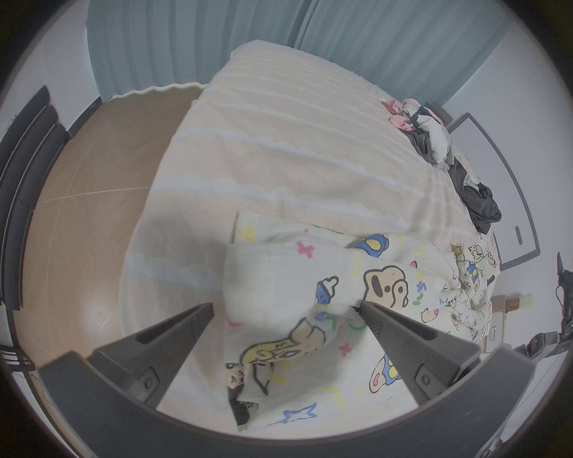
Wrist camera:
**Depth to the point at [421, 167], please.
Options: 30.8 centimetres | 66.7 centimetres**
30.8 centimetres

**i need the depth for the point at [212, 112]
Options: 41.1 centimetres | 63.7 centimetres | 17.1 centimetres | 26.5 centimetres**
17.1 centimetres

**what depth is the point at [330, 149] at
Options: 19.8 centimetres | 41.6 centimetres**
19.8 centimetres

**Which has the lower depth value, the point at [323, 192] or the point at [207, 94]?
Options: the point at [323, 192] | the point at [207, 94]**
the point at [323, 192]

